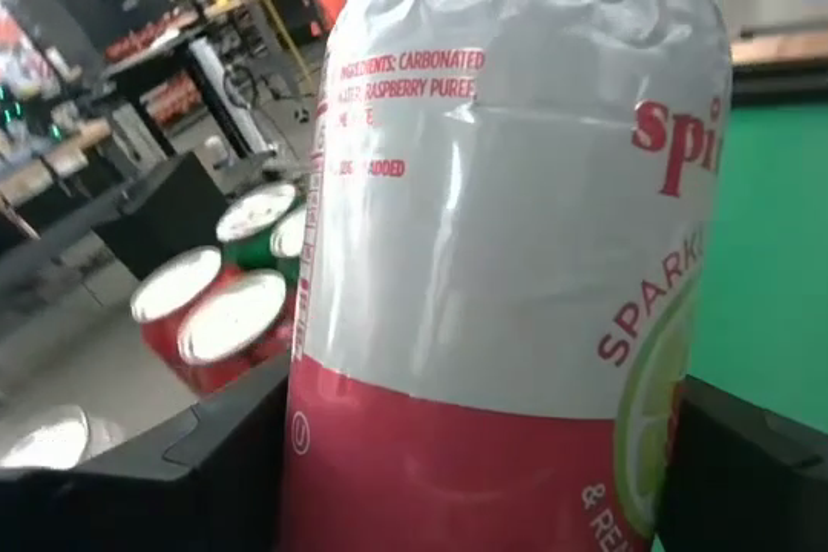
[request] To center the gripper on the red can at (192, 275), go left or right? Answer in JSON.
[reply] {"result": "left"}
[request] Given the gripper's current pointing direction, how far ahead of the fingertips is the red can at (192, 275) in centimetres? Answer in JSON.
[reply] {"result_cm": 16.4}
